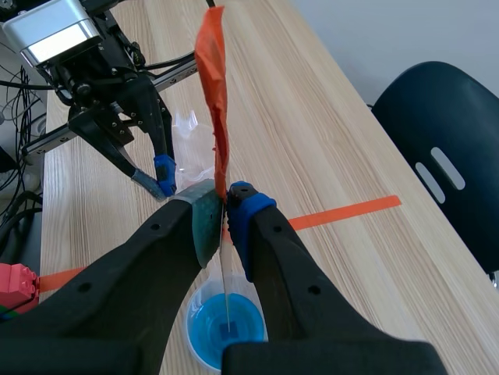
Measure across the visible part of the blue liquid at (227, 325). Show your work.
Actual size ≈ 8.1 cm
Edges: (194, 348), (255, 306)
Size in pixels = √((255 - 194)² + (348 - 306)²) = 74 px
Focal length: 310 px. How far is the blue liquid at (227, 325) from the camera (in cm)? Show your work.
Depth = focal length · actual size / size in pixels = 310 · 8.1 / 74 = 33.9 cm
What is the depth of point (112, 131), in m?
0.246
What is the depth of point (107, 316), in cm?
6.2
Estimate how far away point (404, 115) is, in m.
0.706
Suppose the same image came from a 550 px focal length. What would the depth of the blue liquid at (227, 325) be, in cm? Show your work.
Depth = focal length · actual size / size in pixels = 550 · 8.1 / 74 = 60.2 cm
